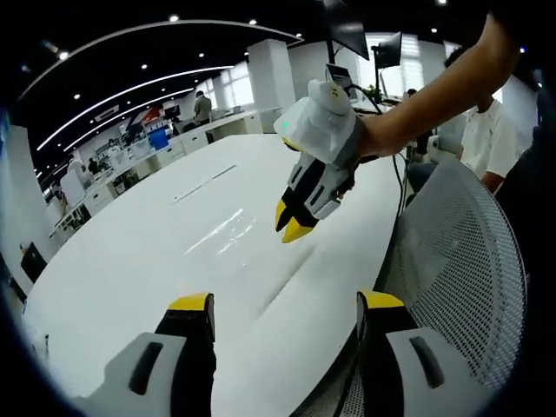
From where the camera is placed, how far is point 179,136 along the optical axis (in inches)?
93.64

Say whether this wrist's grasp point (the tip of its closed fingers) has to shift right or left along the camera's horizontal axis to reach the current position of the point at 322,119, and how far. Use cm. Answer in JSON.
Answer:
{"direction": "right", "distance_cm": 3.6}

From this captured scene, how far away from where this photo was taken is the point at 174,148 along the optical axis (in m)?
1.976

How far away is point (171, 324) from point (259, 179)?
51.2 cm

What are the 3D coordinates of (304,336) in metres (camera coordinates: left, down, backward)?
(-0.026, 0.154, -0.184)

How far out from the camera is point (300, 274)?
26.2 centimetres

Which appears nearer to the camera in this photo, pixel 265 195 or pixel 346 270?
pixel 346 270

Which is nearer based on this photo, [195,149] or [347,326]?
[347,326]

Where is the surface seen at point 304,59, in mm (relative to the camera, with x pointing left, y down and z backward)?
(-559, -3933, -3605)

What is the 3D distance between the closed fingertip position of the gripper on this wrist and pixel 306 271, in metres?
0.153

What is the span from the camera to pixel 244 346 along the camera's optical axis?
180 millimetres

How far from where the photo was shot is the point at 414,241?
224 millimetres

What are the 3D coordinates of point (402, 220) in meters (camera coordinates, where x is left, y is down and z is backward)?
(-0.225, 0.020, -0.293)

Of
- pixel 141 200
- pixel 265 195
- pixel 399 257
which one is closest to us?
pixel 399 257

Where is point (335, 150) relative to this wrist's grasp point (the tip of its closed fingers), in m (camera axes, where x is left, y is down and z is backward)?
(-0.052, -0.106, -0.037)

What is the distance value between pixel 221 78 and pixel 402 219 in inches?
259.64

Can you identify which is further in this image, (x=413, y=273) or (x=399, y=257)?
(x=399, y=257)

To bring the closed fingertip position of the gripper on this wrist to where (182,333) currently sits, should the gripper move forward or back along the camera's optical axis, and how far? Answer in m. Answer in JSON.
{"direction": "back", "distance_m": 0.064}

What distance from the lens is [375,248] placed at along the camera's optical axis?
27.6 centimetres

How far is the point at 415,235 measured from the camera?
0.229 metres

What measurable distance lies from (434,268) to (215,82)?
6928 mm

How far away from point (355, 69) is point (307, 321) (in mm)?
4780

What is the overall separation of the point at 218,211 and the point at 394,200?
1.397 ft

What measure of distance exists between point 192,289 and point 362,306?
0.886 feet

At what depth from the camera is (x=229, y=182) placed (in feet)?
1.878

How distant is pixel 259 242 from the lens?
33.2cm

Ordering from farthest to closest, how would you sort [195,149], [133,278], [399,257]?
[195,149], [133,278], [399,257]
